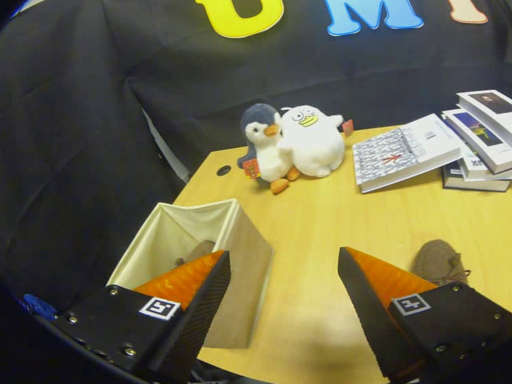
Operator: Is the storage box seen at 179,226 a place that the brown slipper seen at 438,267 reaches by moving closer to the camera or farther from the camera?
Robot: farther
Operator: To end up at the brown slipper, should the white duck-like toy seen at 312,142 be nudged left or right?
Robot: right
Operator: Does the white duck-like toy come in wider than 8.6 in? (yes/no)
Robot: no
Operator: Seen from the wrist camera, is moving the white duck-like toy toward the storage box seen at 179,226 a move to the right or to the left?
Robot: left
